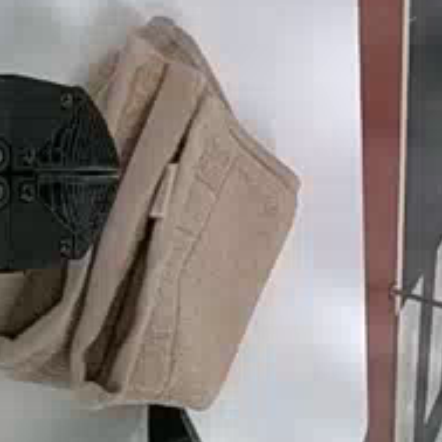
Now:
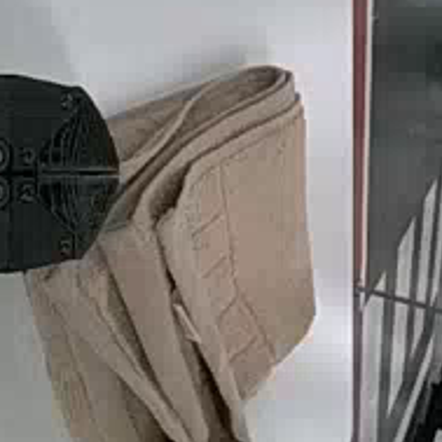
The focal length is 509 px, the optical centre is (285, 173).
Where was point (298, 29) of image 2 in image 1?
[298, 26]
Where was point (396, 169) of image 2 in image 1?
[434, 172]
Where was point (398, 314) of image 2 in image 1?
[436, 319]
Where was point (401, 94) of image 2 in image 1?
[439, 96]
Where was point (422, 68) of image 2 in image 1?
out of view
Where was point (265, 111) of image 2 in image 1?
moved
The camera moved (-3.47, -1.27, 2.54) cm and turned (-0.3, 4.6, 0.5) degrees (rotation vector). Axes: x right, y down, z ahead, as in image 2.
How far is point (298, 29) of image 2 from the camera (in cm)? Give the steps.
Match in image 1: (298, 26)
Lens distortion: small
Corrected for the turn = (298, 26) rotated by (0.3, -4.6, -0.5) degrees = (256, 23)
Shift in x = 256 - 298 = -42 px
Pixels from centre = 256 - 285 = -29 px
Depth = (focal length · move right - pixels from centre · move ahead) / shift = (509 · (-3.47) - (-29) · 2.54) / (-42) = (-1766.23 - (-73.66)) / (-42) = -1692.57 / (-42) = 40.3 cm
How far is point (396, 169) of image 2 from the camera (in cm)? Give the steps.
Match in image 1: (434, 172)
Lens distortion: small
Corrected for the turn = (434, 172) rotated by (0.3, -4.6, -0.5) degrees = (391, 168)
Shift in x = 391 - 396 = -5 px, too small to triangulate
Depth ≈ 408.8 cm
